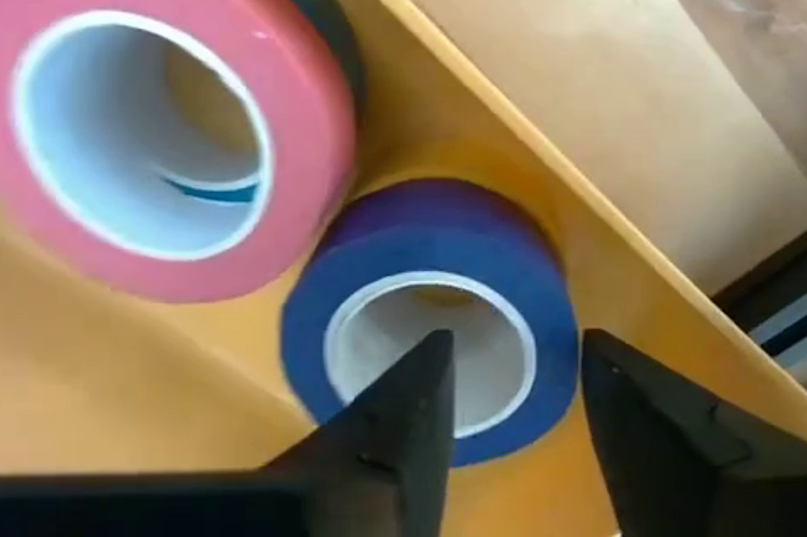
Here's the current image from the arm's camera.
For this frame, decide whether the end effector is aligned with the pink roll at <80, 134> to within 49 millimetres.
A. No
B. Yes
A.
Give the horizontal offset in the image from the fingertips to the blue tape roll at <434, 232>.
17 millimetres left
